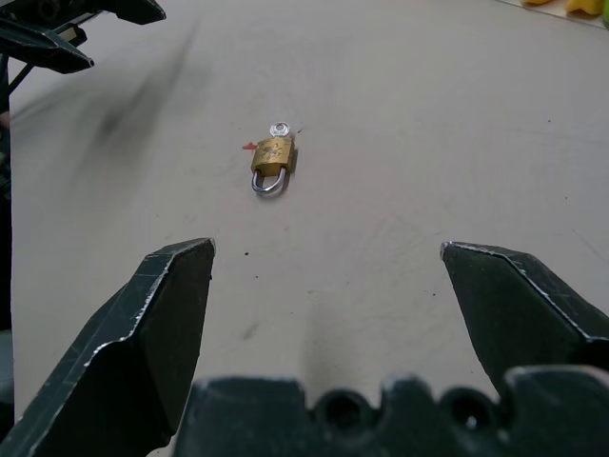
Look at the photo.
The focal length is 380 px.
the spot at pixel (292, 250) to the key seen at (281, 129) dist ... 9.7 centimeters
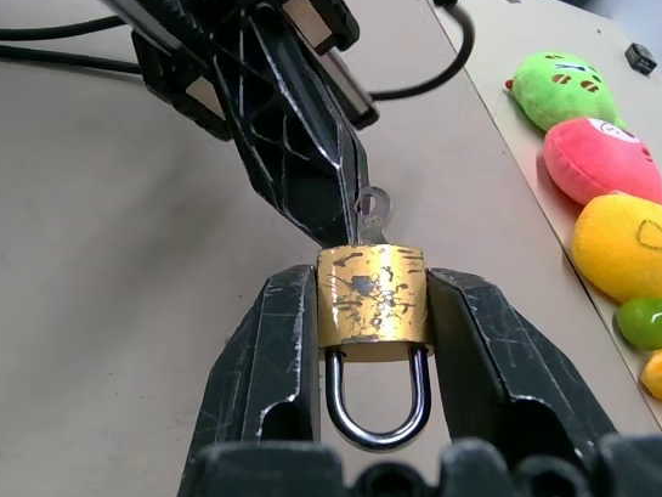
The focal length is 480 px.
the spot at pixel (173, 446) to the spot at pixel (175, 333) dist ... 4.2 centimeters
